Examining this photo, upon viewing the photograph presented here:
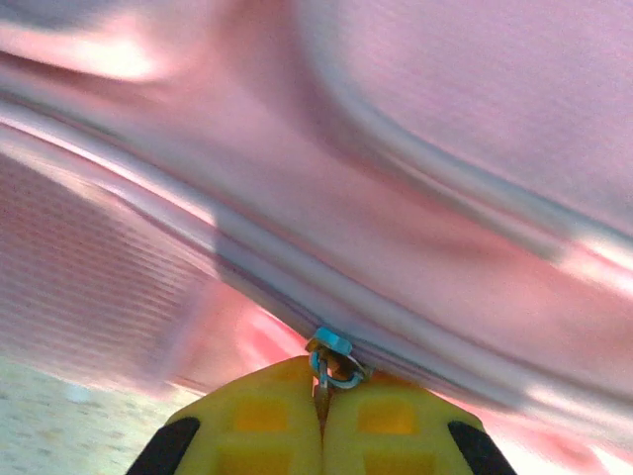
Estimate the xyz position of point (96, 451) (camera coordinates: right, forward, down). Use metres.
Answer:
(-0.087, 0.150, 0.085)

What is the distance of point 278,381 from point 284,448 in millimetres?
19

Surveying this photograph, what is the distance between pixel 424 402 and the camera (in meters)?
0.07

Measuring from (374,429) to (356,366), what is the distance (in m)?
0.02

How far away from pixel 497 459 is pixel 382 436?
1.6cm

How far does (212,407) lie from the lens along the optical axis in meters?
0.07

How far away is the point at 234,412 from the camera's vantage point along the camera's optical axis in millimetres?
67

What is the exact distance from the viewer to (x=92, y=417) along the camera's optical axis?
0.15 m

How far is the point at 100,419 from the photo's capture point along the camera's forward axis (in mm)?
150

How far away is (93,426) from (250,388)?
11.7 cm

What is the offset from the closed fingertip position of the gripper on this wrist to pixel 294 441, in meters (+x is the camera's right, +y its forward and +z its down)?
(-0.005, -0.036, -0.003)

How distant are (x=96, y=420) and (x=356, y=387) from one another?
0.13m

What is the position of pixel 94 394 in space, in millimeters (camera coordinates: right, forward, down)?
(-87, 150, 62)

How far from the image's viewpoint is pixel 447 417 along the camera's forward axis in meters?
0.06

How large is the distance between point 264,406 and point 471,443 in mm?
35

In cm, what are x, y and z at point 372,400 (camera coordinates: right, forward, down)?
(1.0, 7.0, 3.0)

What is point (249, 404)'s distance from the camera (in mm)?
69

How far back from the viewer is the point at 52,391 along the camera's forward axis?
14.8cm

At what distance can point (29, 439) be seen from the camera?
146mm

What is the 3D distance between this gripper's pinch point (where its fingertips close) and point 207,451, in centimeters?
4.1
